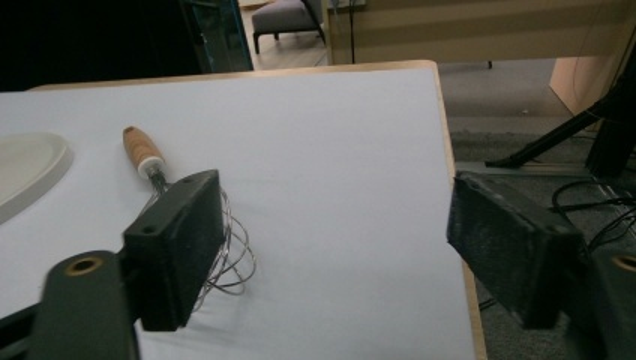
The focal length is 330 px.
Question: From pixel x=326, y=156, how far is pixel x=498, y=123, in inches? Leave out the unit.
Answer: 64.1

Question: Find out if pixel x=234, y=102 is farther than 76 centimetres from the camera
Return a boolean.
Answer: false

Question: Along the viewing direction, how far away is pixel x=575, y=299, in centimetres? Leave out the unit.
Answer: 6.5

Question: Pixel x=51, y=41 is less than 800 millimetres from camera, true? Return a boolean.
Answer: false

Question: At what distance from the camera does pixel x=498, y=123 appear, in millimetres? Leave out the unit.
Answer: 1595

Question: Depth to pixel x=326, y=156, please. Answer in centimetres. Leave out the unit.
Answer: 25.3

